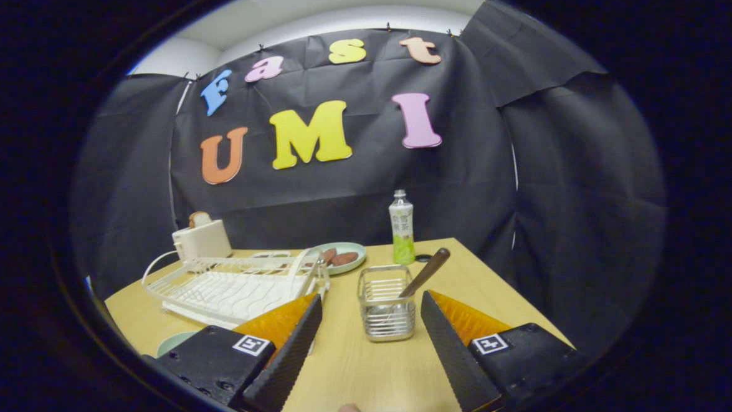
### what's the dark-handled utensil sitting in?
the small metal wire basket

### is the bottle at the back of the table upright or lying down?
upright

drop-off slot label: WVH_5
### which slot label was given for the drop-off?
The drop-off slot label is WVH_5.

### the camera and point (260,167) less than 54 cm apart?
nope

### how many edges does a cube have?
12 edges

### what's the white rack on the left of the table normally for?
It's normally used to hold washed dishes while they drain and dry.

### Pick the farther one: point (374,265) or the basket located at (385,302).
point (374,265)

